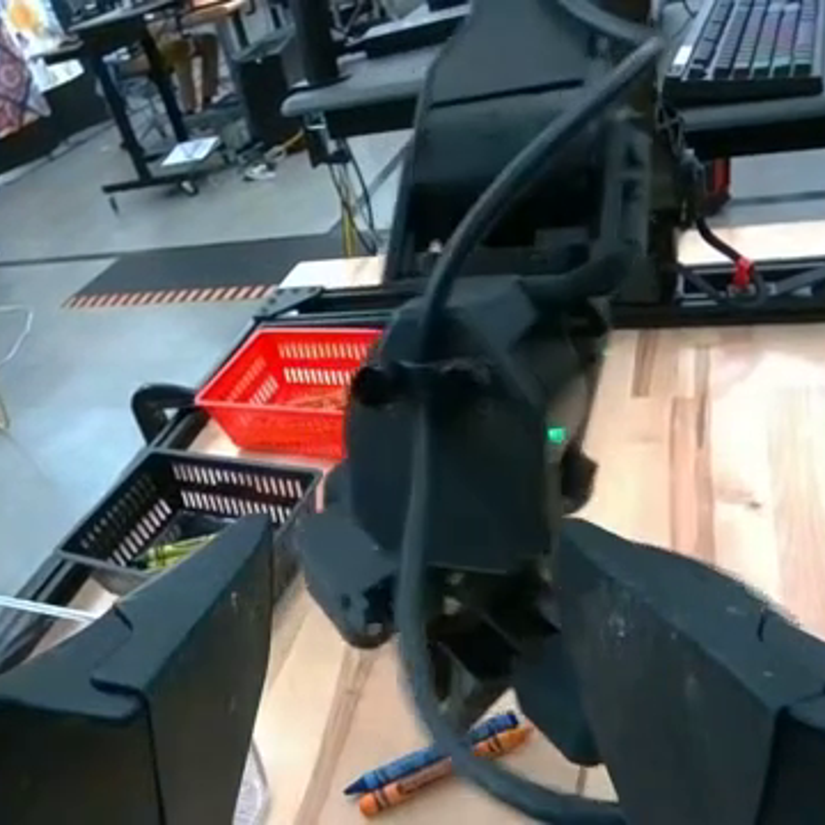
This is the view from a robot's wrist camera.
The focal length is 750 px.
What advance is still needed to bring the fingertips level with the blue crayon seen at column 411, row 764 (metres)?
0.186 m
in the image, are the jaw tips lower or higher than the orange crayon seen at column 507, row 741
higher
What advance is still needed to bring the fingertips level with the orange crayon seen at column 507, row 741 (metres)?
0.190 m
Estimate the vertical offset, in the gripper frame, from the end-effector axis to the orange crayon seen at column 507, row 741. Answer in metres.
0.216 m down
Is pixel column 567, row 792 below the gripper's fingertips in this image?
yes
